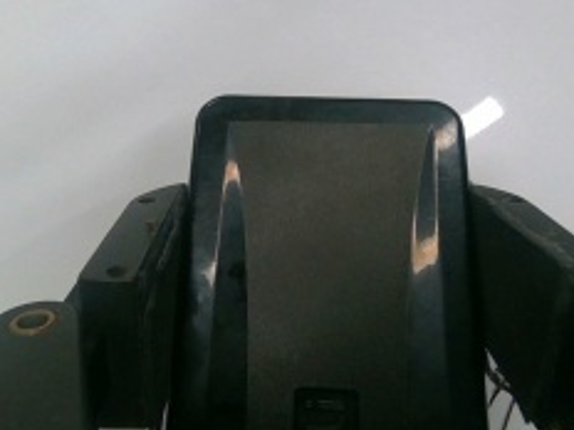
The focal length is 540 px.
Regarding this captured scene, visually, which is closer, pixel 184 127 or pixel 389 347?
pixel 389 347

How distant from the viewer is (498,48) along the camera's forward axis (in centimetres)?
14.9

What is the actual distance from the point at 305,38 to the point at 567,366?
4.30 inches

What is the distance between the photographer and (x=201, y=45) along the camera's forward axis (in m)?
0.147

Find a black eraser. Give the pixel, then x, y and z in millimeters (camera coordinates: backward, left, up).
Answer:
[325, 302], at (-79, -6, -13)

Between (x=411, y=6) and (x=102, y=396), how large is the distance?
0.436 feet

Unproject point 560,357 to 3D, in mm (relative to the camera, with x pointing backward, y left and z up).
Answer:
(-69, -35, -18)

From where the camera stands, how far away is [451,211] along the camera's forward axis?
0.085 m

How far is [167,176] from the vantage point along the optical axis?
0.133 m

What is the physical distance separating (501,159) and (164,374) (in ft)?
0.331

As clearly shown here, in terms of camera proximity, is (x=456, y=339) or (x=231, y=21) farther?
(x=231, y=21)

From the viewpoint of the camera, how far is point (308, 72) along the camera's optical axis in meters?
0.145

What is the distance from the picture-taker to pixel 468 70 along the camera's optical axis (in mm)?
146

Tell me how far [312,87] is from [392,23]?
3.1cm

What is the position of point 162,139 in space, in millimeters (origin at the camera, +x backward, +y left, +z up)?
(-137, 32, 19)

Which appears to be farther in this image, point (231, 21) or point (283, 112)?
point (231, 21)

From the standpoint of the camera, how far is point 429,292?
0.081m

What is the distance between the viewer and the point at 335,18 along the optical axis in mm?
152
